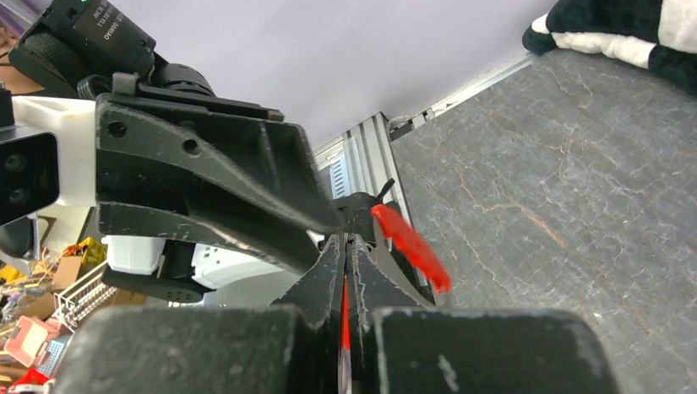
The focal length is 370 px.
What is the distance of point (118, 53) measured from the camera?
0.223 metres

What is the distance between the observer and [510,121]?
529mm

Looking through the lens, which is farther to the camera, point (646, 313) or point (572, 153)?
point (572, 153)

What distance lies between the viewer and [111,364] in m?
0.030

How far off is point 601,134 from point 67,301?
2765 millimetres

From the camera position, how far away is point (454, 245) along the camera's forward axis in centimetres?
48.9

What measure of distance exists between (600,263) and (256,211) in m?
0.372

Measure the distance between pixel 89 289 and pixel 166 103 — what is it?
2688 millimetres

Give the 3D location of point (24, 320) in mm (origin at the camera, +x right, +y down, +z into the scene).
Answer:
(-1963, 749, 2203)

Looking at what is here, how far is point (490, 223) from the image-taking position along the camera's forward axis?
18.68 inches

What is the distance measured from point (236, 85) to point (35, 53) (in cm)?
43.0

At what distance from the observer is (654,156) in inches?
15.79

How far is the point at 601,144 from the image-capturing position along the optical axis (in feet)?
1.441

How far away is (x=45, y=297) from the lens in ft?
7.380

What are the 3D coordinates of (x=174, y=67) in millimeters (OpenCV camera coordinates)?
(-129, -96, 270)

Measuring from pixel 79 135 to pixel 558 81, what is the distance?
0.563 metres

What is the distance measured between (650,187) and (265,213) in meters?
0.416

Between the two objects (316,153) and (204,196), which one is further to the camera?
(316,153)

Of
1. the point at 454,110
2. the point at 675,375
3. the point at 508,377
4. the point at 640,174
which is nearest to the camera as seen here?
the point at 508,377

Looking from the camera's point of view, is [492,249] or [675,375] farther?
[492,249]

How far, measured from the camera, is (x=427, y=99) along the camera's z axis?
69.3 centimetres

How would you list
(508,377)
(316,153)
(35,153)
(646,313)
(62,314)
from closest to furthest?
(508,377) → (35,153) → (646,313) → (316,153) → (62,314)

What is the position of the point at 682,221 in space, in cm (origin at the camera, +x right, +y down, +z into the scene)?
(33.4, 2.5, 36.0)
